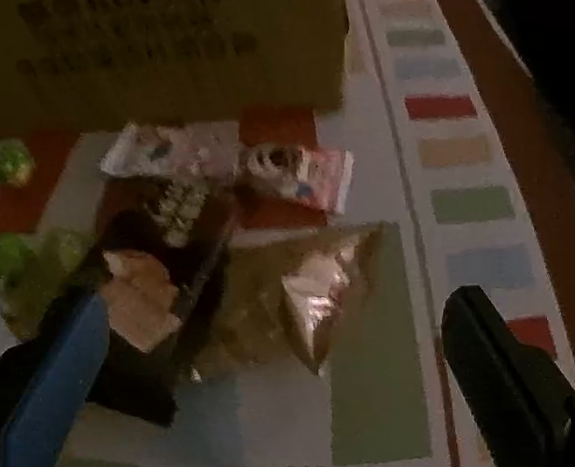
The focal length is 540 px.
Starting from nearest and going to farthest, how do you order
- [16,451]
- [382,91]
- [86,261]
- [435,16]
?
[16,451], [86,261], [382,91], [435,16]

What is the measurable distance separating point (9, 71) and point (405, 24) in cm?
26.1

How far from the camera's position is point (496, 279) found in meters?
0.230

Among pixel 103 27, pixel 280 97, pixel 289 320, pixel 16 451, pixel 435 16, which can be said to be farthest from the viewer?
pixel 435 16

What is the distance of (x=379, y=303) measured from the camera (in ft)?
0.748

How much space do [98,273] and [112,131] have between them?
124 mm

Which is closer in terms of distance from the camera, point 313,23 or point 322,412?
point 322,412

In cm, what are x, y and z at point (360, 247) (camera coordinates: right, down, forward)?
(2.8, 0.5, 20.4)

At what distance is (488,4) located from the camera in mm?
752

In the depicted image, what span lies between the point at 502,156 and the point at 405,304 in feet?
0.345

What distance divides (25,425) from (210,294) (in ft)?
0.448

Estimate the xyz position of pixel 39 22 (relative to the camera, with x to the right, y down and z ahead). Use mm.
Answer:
(-124, -101, 233)

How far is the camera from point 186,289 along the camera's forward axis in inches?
8.21

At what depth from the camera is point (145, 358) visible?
0.182 m

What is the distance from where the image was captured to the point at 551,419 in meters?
0.074

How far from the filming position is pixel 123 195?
271mm

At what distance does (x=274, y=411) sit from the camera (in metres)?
0.202

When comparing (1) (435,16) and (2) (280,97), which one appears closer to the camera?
(2) (280,97)

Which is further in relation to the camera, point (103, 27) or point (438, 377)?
point (103, 27)

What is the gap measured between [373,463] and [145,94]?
0.214m

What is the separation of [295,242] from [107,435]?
0.108 meters

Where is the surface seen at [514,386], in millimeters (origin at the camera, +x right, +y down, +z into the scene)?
(38, 27, 83)

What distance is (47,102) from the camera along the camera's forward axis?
0.277 meters
